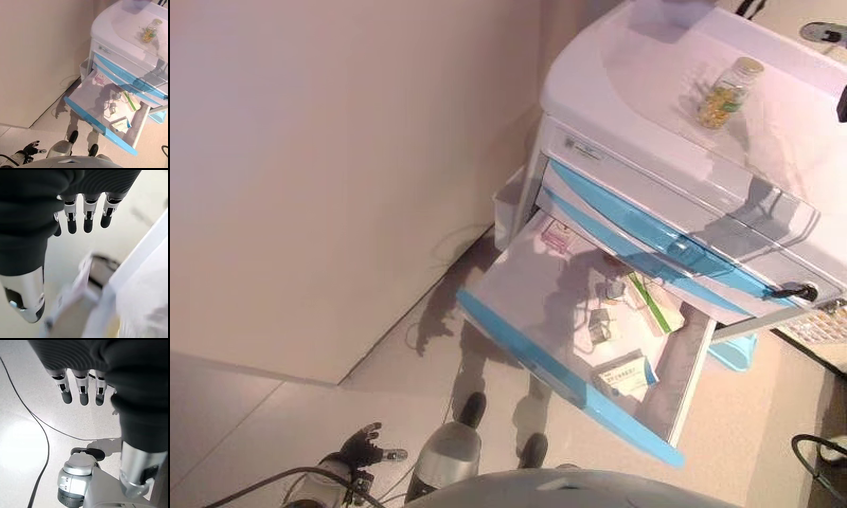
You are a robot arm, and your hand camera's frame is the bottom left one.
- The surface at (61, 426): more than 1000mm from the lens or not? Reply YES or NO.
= NO.
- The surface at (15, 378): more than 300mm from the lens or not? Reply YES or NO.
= YES.
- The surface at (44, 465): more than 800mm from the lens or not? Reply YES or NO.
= NO.
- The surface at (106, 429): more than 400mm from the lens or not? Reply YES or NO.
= YES.
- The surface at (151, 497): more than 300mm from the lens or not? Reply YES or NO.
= YES.
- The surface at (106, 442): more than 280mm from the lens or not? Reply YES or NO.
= YES.
